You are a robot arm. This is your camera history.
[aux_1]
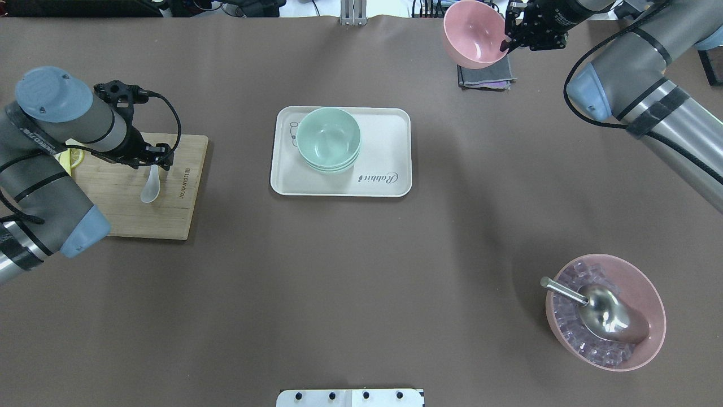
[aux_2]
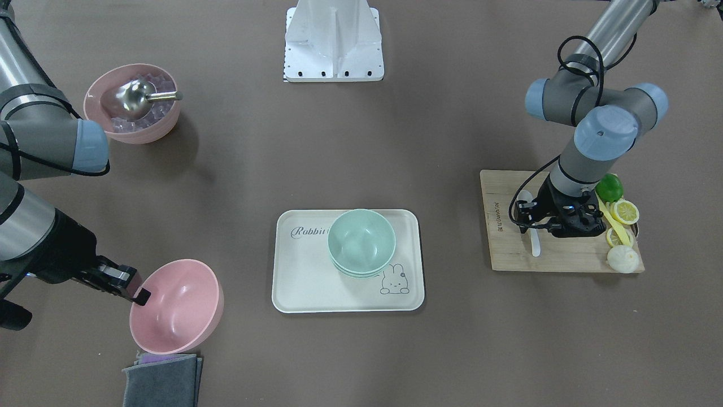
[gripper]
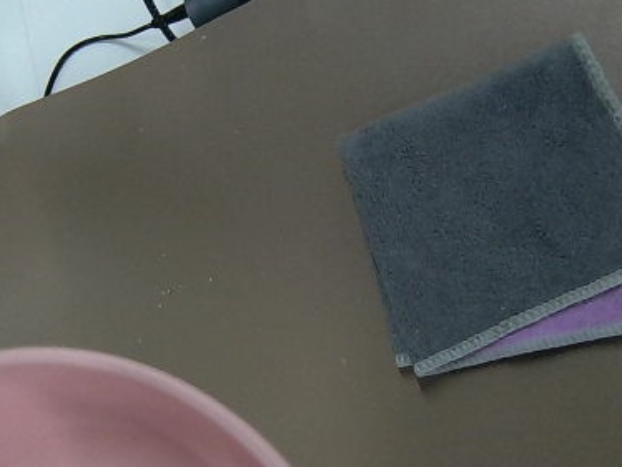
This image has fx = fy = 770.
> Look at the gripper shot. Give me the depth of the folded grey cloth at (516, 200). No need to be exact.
14 inches
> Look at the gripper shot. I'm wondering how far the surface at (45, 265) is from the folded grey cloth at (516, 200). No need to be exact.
11 inches
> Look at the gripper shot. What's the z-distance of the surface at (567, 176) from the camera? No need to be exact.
13 inches
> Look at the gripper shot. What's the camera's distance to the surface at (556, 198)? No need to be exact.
13 inches
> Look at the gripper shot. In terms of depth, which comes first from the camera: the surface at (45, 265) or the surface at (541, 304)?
the surface at (541, 304)
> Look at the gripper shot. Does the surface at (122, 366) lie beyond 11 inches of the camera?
no
